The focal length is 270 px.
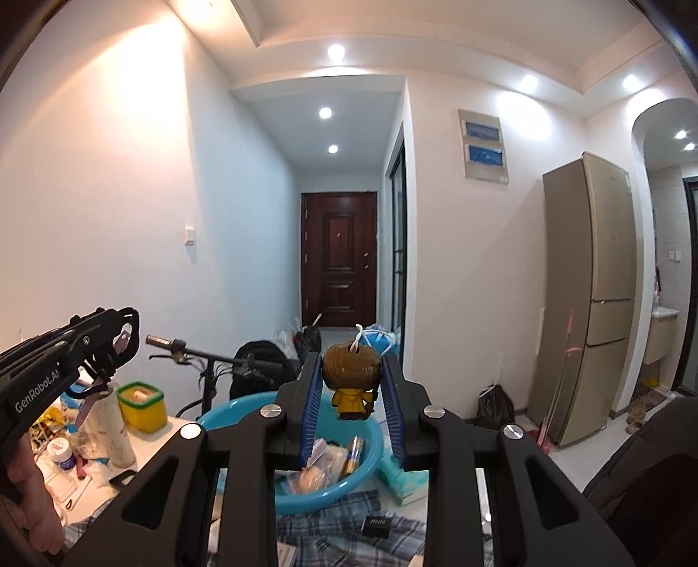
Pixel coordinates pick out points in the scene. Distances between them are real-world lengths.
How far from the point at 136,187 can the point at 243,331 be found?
56.00 inches

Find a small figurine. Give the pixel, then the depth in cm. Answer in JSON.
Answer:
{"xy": [351, 380], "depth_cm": 10.7}

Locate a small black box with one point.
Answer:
(378,525)

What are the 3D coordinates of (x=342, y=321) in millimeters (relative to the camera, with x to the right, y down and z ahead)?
(-79, 475, 4219)

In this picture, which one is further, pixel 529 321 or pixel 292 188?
pixel 292 188

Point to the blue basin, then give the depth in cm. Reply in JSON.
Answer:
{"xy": [231, 411], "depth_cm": 48.3}

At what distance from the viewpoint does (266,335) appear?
101.27 inches

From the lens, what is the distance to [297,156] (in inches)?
121.84

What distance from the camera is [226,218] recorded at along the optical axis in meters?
1.687

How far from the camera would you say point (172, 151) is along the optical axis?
98.9 centimetres

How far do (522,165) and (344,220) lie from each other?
9.712 feet

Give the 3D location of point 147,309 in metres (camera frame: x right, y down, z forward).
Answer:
(-0.881, 0.081, 0.937)

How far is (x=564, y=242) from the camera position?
120.1cm

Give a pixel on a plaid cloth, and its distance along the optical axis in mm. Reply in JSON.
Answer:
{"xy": [349, 518], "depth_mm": 305}

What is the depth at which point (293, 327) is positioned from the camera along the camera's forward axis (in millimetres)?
3424

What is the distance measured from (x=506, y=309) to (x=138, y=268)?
198.5 cm

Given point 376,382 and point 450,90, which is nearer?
point 376,382

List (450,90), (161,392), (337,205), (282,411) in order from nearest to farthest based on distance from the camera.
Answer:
(282,411)
(161,392)
(450,90)
(337,205)

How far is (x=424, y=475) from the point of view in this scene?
1.178 feet

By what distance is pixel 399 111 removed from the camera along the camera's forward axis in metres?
1.708

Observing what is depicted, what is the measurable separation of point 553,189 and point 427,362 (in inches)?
54.81
